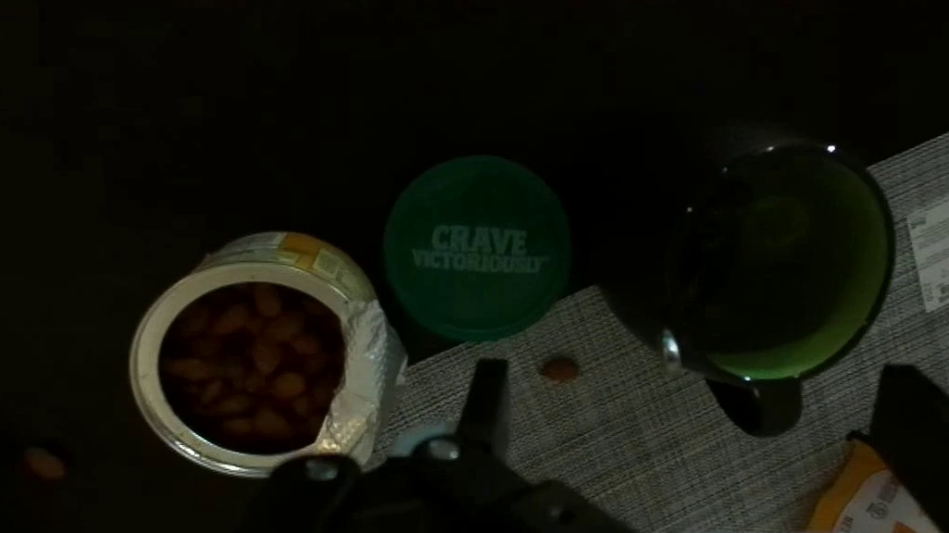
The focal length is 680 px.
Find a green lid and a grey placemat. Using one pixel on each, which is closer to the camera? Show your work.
Green lid: at (477, 233), depth ≈ 30.7 cm
Grey placemat: at (625, 432), depth ≈ 36.0 cm
Comparison: 30.7 < 36.0
Closer: green lid
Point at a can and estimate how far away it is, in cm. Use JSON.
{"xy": [283, 258], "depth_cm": 24.9}
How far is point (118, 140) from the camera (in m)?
0.271
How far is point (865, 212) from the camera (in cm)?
23.9
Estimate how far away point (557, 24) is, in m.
0.295
